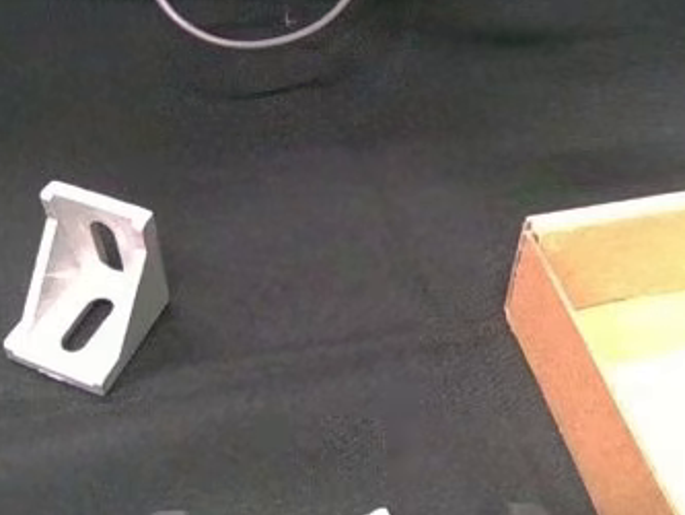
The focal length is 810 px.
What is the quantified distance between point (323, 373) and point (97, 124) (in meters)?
0.144

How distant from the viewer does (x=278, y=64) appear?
34.1cm

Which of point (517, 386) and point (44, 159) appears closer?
point (517, 386)

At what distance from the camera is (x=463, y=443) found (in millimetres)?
227

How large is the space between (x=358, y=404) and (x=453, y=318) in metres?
0.044

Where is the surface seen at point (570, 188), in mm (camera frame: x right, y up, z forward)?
(82, 25, 299)

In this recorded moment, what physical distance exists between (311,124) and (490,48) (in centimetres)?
9.3

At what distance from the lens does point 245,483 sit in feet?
0.706

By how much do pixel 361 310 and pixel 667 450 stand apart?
0.312ft

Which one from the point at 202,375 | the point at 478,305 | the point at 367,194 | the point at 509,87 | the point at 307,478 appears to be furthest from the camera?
the point at 509,87

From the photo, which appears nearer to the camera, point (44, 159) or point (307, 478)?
point (307, 478)

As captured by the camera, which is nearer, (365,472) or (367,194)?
(365,472)

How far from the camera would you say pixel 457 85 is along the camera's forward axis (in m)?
0.336

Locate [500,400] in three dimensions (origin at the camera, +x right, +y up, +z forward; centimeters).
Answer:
(4.5, -4.1, 23.6)

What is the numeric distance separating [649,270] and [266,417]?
0.408 feet

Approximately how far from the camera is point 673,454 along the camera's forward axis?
228mm

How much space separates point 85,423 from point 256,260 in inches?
3.02

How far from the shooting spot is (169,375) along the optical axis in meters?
0.237

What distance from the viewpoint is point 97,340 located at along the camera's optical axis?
23.8 centimetres

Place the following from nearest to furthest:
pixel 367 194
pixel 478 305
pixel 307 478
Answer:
pixel 307 478
pixel 478 305
pixel 367 194

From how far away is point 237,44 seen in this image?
30.5 centimetres

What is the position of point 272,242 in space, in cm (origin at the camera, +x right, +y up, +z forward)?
(-2.4, 0.5, 27.4)

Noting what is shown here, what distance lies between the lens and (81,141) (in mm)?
306
